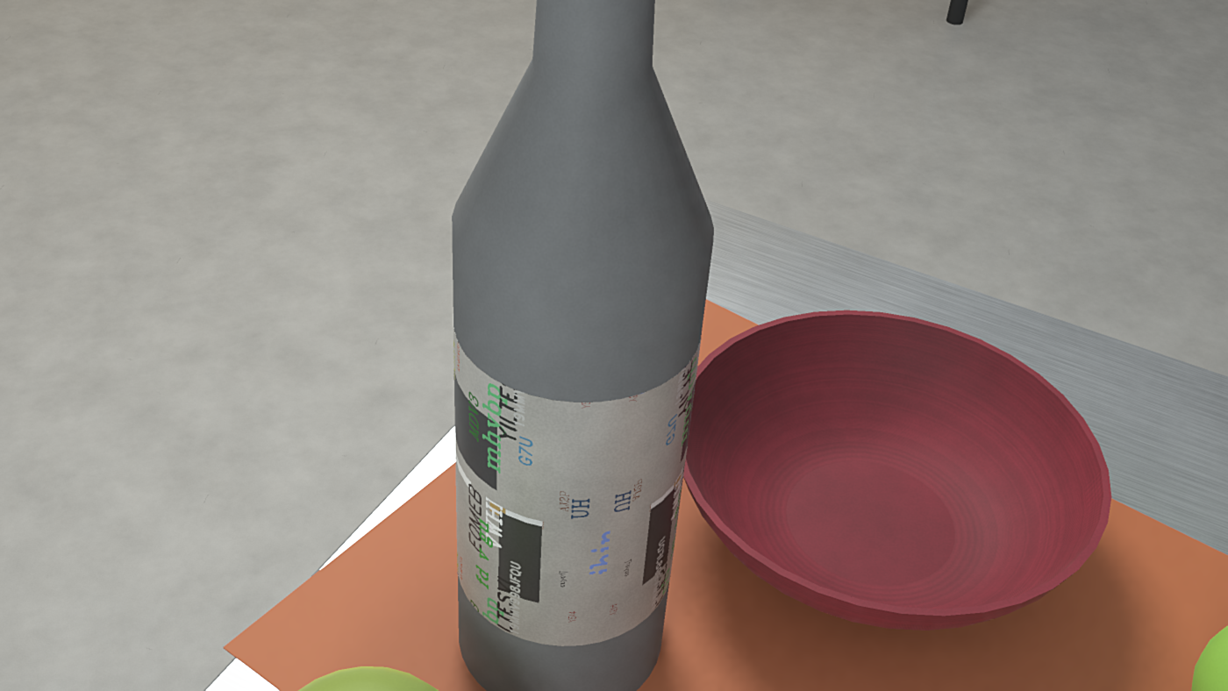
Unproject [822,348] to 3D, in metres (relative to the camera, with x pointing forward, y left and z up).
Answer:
(0.611, -0.091, -0.001)

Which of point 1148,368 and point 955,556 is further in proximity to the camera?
point 1148,368

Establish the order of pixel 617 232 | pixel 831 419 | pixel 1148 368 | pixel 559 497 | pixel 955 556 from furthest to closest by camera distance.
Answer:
pixel 1148 368
pixel 831 419
pixel 955 556
pixel 559 497
pixel 617 232

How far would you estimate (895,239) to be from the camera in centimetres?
182.4

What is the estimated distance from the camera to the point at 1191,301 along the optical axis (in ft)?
5.77

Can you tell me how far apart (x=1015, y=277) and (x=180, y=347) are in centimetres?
101.9

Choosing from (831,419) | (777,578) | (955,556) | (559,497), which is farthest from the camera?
(831,419)

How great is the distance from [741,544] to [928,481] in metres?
0.13

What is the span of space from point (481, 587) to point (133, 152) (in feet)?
5.13

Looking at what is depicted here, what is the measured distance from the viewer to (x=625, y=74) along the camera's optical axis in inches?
14.21

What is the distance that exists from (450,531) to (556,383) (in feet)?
0.60

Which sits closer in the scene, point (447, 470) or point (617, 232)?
point (617, 232)

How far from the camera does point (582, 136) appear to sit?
36.5cm

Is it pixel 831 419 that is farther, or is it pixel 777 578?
pixel 831 419

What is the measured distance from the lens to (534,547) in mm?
441

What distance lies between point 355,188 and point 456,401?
4.761ft

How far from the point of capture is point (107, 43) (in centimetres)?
209.6

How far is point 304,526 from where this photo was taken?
138.1 centimetres

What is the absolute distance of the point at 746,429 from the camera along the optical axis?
0.59 m

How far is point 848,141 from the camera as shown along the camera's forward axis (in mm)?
2007

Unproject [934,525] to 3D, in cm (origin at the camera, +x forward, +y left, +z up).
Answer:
(57.3, -13.1, -7.4)

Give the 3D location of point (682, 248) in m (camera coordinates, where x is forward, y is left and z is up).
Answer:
(0.386, -0.019, 0.027)

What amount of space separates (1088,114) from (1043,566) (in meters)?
1.73
